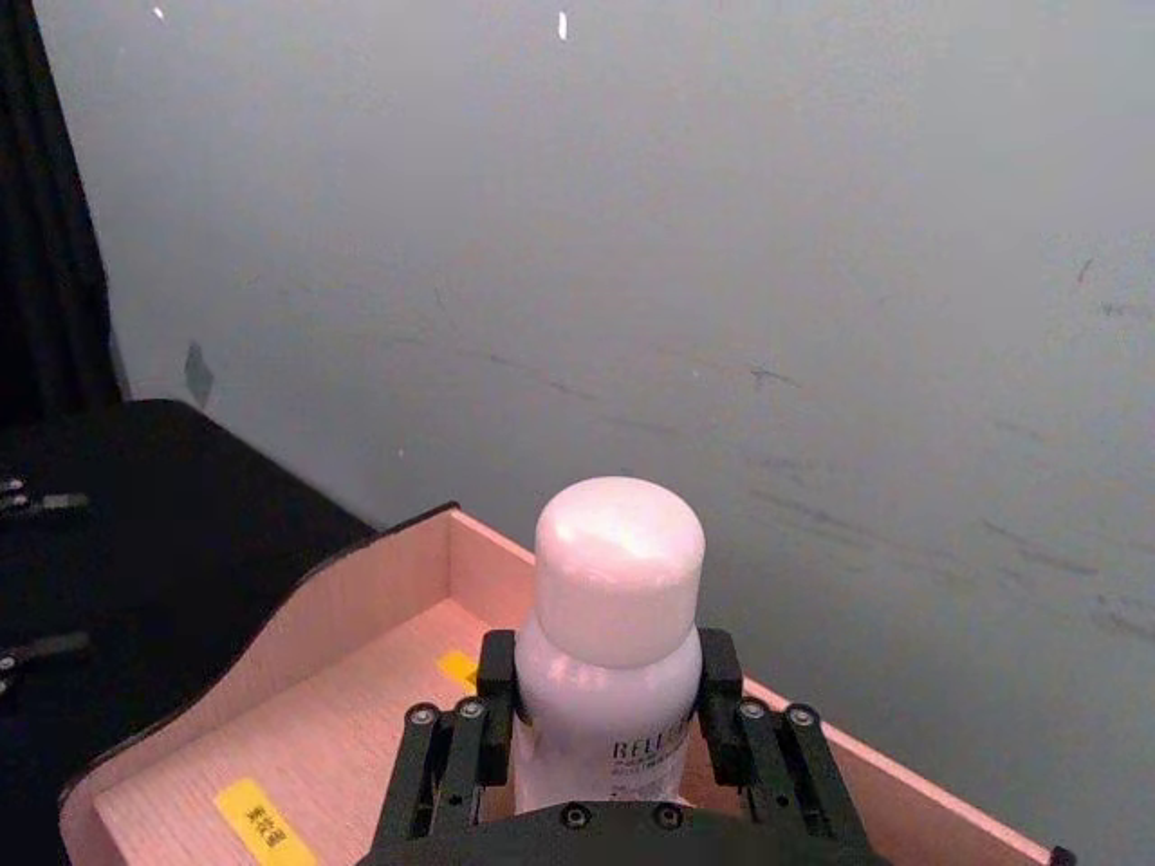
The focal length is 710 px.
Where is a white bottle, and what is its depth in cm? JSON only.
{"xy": [607, 659], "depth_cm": 13.8}
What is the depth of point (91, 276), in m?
0.821
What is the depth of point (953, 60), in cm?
24.3
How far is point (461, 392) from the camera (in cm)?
47.2
